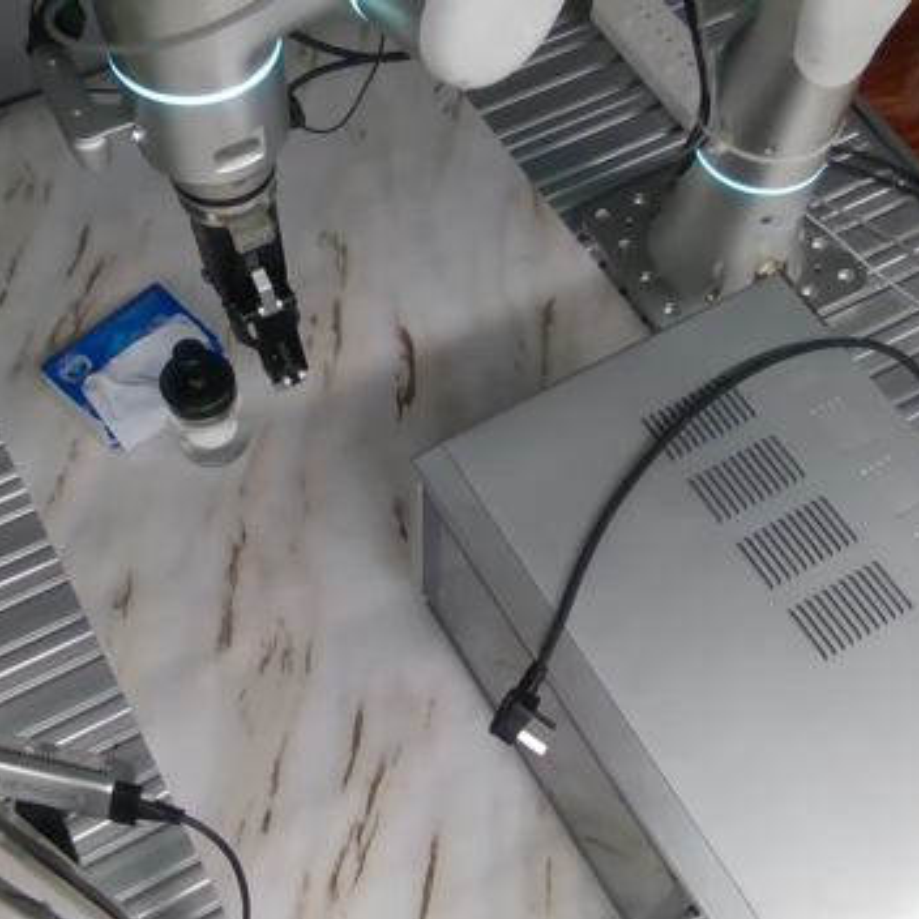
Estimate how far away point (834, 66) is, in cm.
94.8
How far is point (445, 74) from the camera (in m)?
0.65
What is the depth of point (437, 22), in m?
0.62
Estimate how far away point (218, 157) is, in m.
0.72
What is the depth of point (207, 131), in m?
0.70
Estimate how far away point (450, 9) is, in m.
0.61
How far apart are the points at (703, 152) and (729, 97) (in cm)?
7.5
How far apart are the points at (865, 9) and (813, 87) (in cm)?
8.3
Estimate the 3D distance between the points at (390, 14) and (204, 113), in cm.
12.6
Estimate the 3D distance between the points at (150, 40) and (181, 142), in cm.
7.9
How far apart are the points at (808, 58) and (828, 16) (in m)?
0.05
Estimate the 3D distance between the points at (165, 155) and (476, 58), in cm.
20.9
